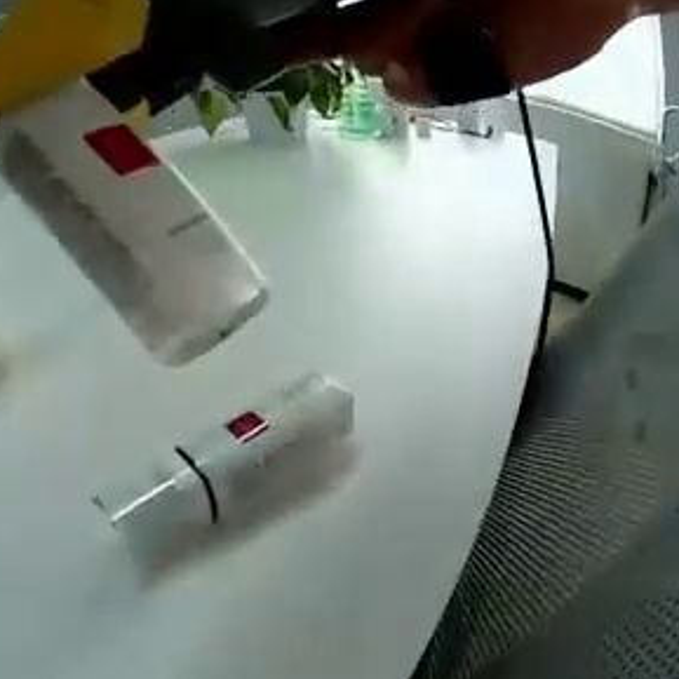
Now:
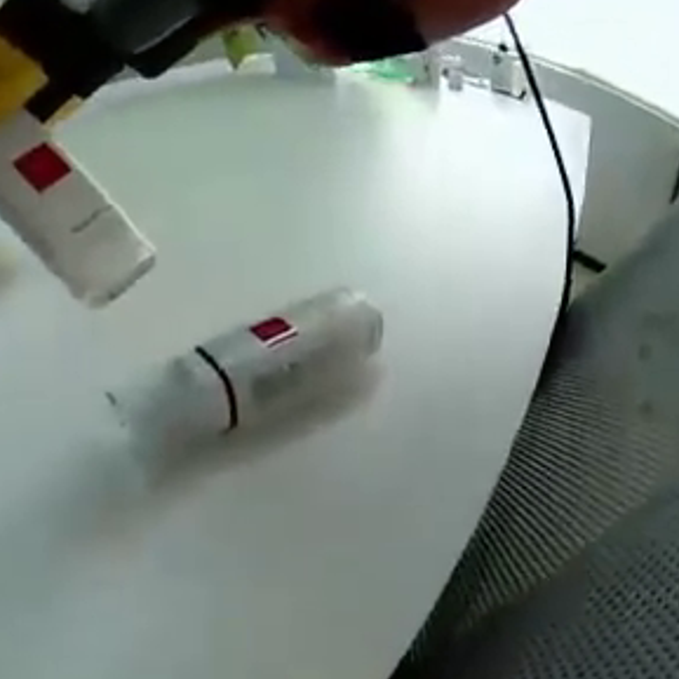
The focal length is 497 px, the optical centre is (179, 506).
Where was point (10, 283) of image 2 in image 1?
[5, 378]
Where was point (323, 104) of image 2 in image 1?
[297, 168]
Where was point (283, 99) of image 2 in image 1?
[259, 165]
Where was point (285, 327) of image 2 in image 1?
[258, 422]
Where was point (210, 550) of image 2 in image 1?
[197, 640]
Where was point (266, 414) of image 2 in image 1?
[246, 506]
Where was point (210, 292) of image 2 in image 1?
[191, 383]
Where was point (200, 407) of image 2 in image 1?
[183, 505]
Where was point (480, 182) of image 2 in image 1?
[450, 235]
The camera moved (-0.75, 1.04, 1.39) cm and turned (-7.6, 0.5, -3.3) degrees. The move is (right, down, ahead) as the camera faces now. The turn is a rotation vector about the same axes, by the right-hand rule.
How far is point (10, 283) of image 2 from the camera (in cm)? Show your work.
In image 1: (5, 378)
Lens distortion: too large to triangulate
Depth by eye ≈ 30.4 cm
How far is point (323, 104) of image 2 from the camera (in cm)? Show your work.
In image 1: (297, 168)
Lens distortion: too large to triangulate
Depth by eye ≈ 54.0 cm
